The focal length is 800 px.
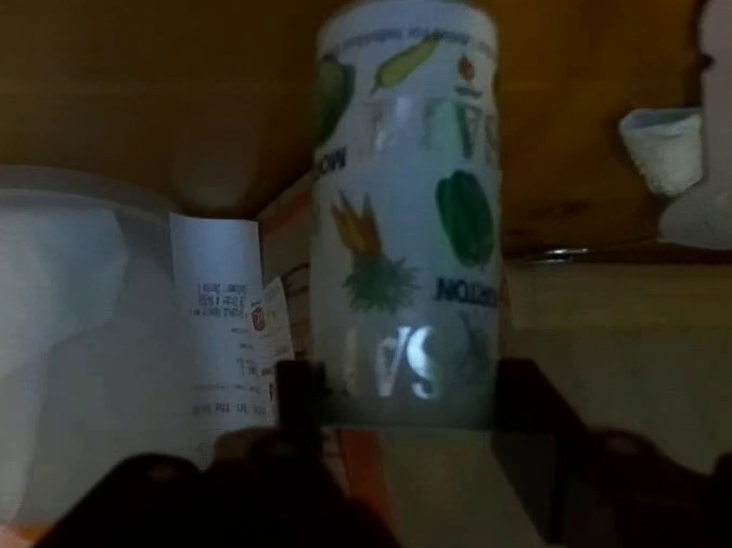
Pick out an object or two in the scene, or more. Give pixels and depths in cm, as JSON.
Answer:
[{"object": "container", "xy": [406, 213], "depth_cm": 16.0}]

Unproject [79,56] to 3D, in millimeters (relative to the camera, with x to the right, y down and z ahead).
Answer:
(-102, -78, 277)

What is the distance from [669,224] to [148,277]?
267 mm

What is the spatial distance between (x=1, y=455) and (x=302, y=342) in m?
0.141

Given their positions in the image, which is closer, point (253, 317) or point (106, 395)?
point (106, 395)

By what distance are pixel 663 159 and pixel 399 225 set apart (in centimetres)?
22.5

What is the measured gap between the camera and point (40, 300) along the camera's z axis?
1.168 ft

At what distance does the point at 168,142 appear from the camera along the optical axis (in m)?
0.349

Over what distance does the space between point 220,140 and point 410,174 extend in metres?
0.204

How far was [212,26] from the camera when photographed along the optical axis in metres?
0.263

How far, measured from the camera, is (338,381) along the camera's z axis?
0.522 ft

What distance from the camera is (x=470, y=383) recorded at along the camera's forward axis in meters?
0.159

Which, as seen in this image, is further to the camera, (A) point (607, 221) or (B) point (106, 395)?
(A) point (607, 221)

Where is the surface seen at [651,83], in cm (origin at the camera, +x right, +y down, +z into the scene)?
(10.3, -6.9, 31.0)

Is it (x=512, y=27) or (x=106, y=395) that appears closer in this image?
(x=512, y=27)

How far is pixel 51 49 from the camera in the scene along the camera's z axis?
272 mm

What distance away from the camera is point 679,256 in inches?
19.94

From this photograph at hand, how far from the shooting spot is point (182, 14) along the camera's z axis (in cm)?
25.6
